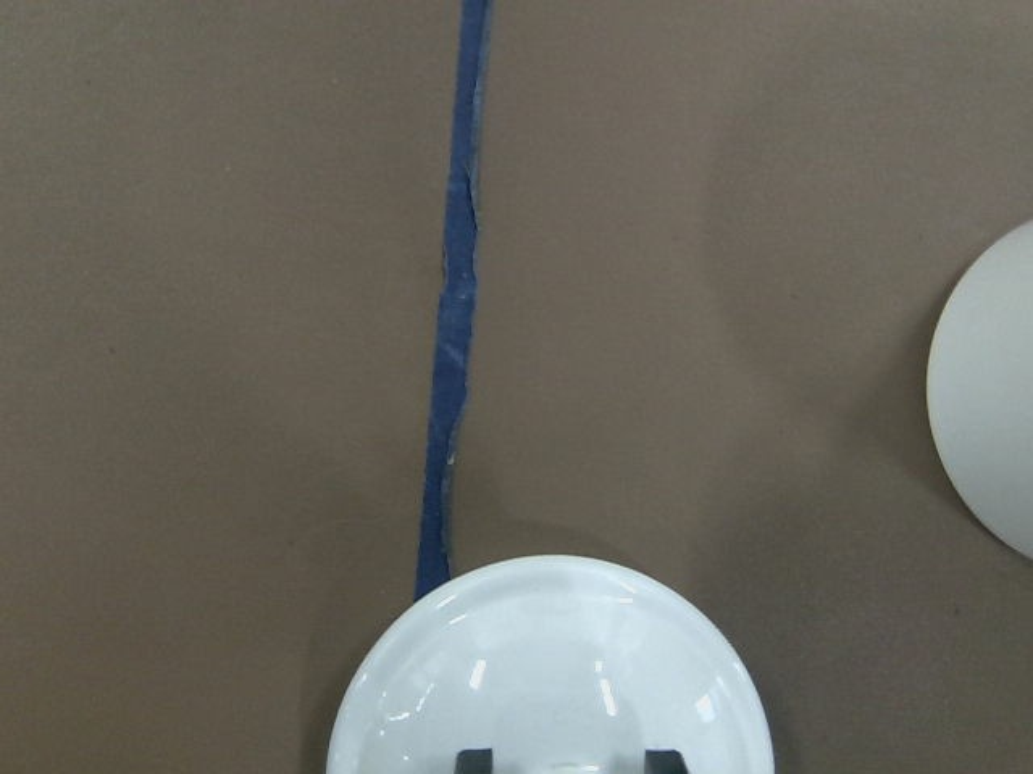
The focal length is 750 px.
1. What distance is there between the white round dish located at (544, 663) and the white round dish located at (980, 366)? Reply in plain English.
A straight line from the white round dish located at (544, 663) to the white round dish located at (980, 366) would be 0.13 m long.
